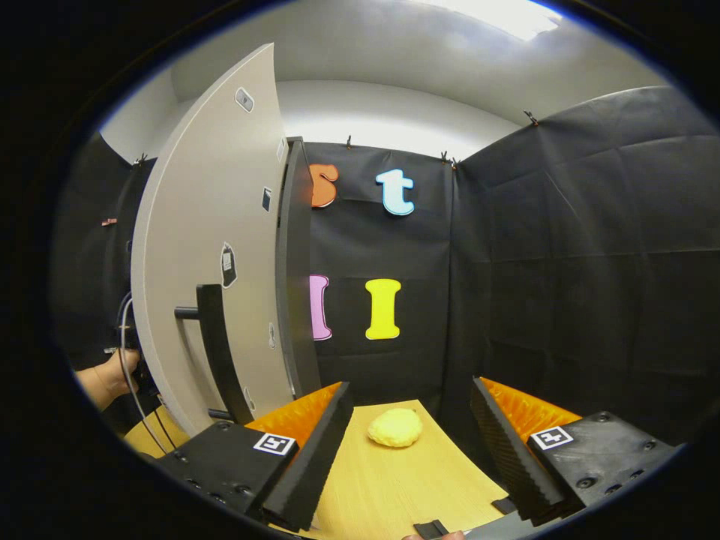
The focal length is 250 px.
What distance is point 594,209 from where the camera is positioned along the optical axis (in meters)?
0.10

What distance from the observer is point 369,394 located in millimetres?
264

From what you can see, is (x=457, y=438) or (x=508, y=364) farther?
(x=457, y=438)

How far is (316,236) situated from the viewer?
0.26 m

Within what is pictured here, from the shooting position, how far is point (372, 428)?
0.15 meters

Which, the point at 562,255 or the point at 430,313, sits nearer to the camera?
the point at 562,255

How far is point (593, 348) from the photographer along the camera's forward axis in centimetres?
9.8

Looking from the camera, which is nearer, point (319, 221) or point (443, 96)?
point (319, 221)

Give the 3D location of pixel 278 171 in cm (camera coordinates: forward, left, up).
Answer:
(11.2, 4.5, 5.8)

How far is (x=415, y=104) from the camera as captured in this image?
380 millimetres

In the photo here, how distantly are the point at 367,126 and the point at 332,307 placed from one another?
1.088 feet

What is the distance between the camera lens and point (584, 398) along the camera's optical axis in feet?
0.30

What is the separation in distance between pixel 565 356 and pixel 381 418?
0.510 ft

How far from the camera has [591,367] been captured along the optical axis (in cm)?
9.5

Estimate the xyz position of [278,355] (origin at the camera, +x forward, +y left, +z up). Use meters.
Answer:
(0.109, 0.042, -0.047)

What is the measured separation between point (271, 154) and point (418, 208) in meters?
0.22

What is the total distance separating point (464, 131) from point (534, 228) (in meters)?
0.39
